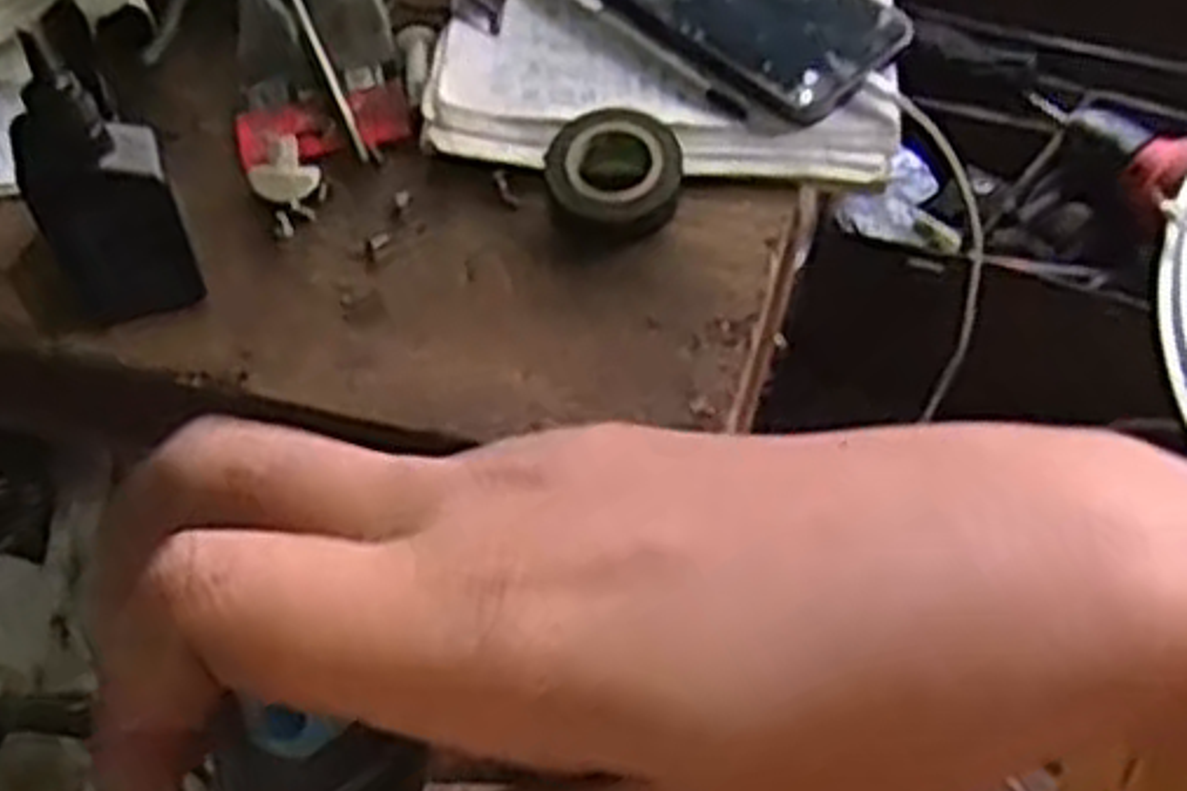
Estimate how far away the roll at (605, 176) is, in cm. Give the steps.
Edge pixels: (542, 176), (684, 176)
Physical size ~ 6.3 cm
Size in the image = 684 - 542 = 142 px
Focal length ~ 1420 px
Depth = focal length * physical size / size in the image = 1420 * 6.3 / 142 = 63.0 cm
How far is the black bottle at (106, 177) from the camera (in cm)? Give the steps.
Edge pixels: (41, 28), (140, 320)
Physical size ~ 12.3 cm
Size in the image = sqrt((140 - 41)**2 + (320 - 28)**2) = 308 px
Depth = focal length * physical size / size in the image = 1420 * 12.3 / 308 = 56.7 cm
